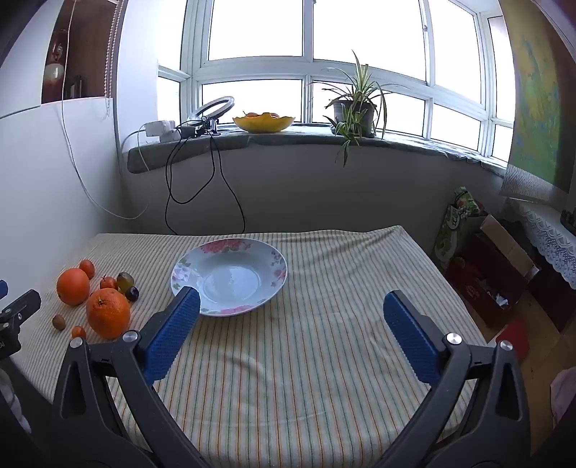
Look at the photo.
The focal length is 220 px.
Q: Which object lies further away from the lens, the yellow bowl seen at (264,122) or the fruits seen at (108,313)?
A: the yellow bowl
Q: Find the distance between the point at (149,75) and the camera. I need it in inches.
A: 23.8 inches
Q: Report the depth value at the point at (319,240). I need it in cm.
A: 45.1 centimeters
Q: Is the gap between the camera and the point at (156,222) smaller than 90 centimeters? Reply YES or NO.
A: YES
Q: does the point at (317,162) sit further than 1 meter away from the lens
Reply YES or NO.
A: NO
